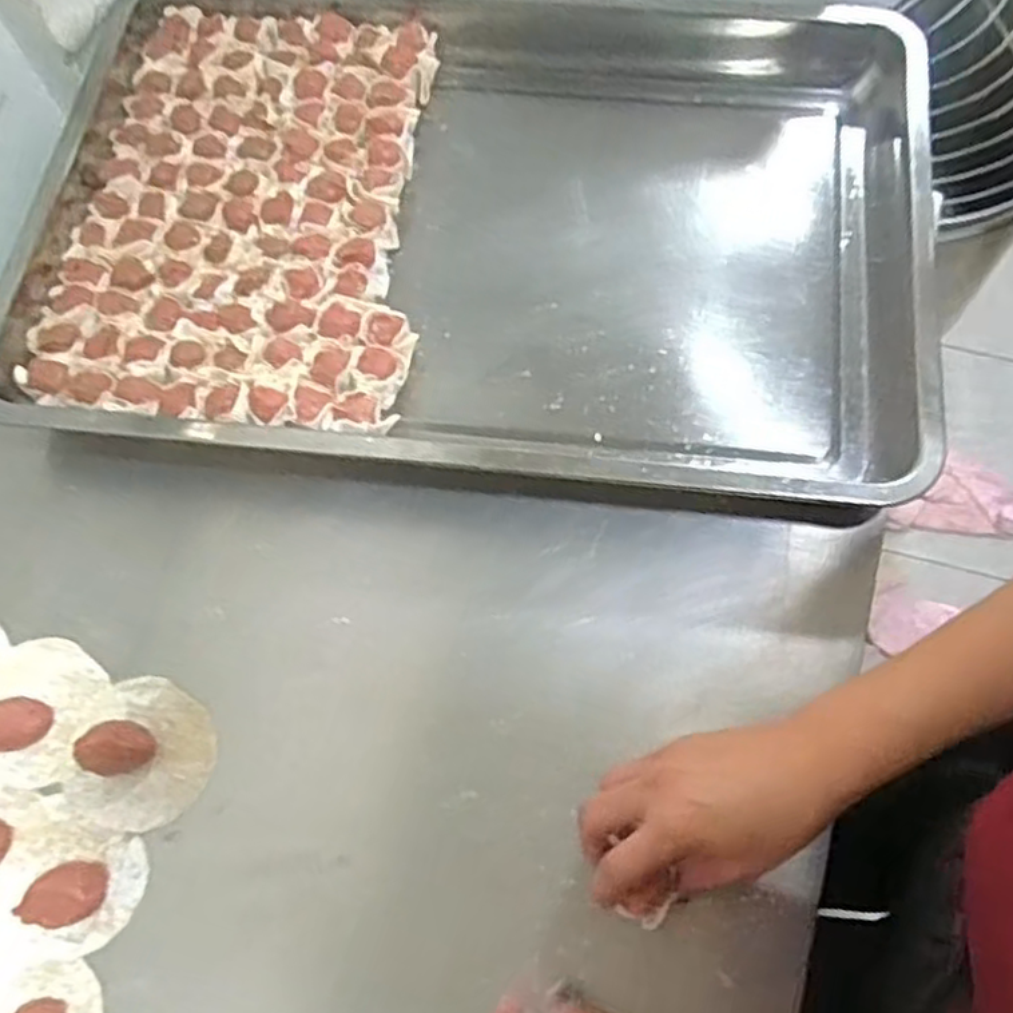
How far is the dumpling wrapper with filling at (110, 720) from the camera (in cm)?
49.3
